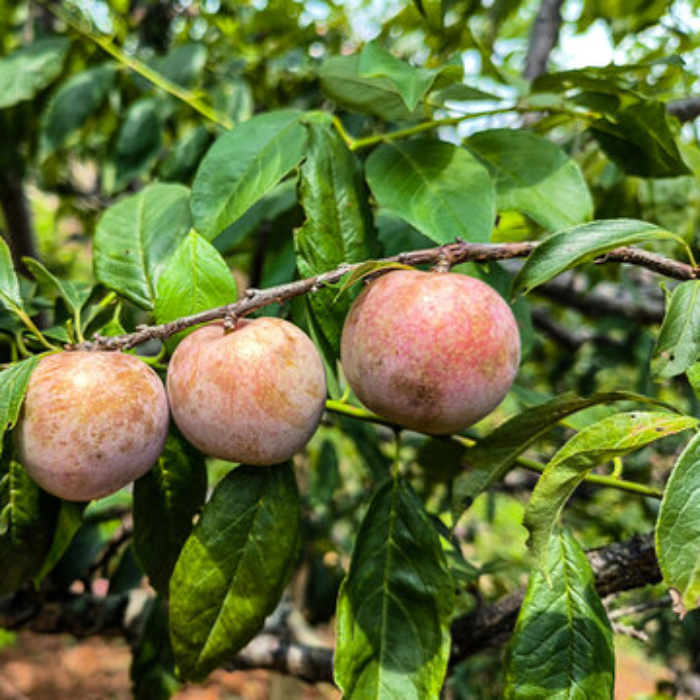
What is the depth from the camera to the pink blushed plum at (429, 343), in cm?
20.4
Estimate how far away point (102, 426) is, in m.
0.212
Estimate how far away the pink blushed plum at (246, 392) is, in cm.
21.1
